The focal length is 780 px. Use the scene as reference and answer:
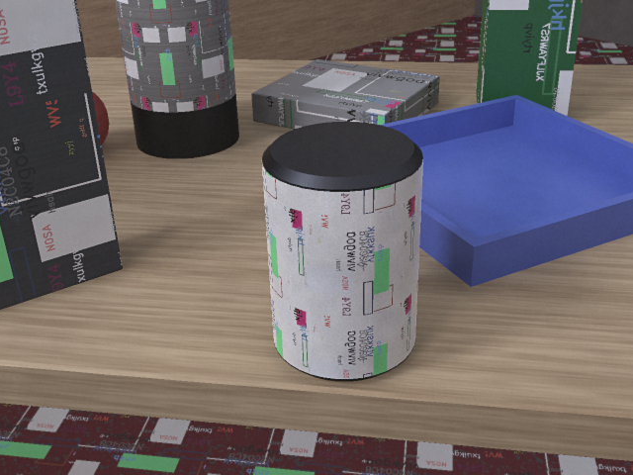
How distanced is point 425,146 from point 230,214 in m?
0.181

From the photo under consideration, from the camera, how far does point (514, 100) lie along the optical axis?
2.147 ft

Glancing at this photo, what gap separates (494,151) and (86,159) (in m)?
0.325

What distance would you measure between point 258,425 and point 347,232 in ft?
0.399

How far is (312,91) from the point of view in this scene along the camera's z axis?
2.248 ft

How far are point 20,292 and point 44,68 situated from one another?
130mm

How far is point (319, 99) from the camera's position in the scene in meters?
0.666

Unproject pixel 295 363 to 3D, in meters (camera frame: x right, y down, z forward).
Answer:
(-0.010, 0.062, 0.383)

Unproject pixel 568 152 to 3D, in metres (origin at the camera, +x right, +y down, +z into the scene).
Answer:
(0.197, -0.066, 0.611)

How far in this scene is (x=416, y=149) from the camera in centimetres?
35.4

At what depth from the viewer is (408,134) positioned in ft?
2.028

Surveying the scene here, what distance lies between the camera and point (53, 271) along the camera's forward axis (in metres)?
0.453

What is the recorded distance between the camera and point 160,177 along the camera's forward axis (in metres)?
0.599

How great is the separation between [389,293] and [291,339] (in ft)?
0.181

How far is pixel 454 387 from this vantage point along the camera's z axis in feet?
1.232

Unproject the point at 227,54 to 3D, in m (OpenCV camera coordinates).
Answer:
(-0.071, -0.146, 0.619)

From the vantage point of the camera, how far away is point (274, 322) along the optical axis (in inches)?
15.37

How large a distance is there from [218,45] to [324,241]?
12.40 inches
